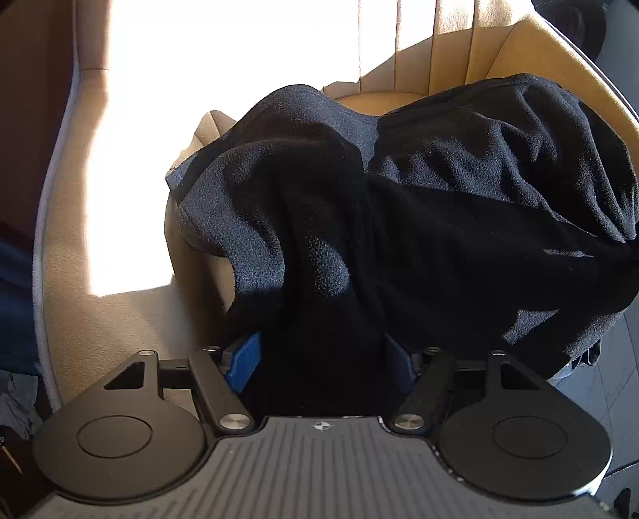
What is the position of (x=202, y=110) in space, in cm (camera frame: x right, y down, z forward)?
(-12.3, -16.0, 26.4)

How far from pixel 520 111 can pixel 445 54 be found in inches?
8.28

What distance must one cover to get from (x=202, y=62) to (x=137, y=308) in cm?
24.7

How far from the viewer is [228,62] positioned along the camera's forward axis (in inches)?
10.05

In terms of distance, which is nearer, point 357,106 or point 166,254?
point 166,254

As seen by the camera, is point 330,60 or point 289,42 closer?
point 289,42

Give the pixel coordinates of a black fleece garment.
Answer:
[439,223]

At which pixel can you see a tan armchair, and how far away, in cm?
(119, 319), 13.3 cm

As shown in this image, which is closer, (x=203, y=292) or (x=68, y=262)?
(x=68, y=262)

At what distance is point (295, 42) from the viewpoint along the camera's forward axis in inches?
10.72

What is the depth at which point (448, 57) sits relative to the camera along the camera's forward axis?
317 millimetres

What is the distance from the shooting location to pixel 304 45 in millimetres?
279

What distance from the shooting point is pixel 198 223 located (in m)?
0.129

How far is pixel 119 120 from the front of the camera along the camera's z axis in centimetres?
16.9

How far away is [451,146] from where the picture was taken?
0.626 ft

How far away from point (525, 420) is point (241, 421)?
68 mm

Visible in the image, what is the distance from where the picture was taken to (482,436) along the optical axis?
50 mm

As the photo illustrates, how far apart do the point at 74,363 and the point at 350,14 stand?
411 mm

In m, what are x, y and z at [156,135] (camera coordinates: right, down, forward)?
(-0.135, -0.106, 0.201)
